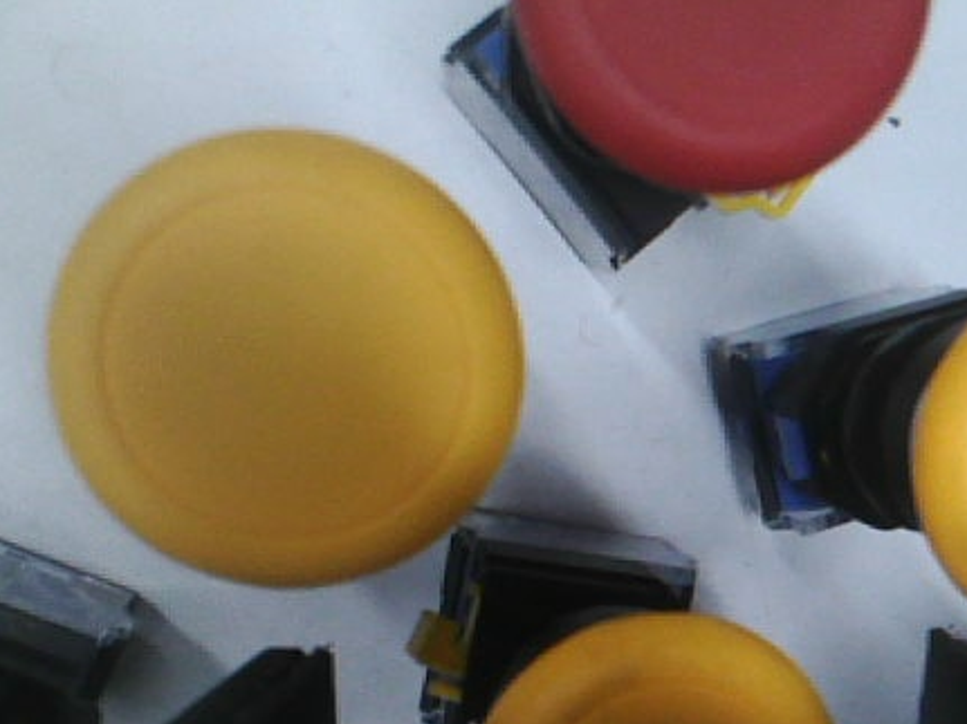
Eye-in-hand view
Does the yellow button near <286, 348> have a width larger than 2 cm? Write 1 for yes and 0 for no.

1

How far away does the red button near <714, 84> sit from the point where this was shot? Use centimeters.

9.6 cm

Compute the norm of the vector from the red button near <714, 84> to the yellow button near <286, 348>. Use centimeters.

4.3 cm

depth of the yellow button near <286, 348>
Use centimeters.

9.0 cm

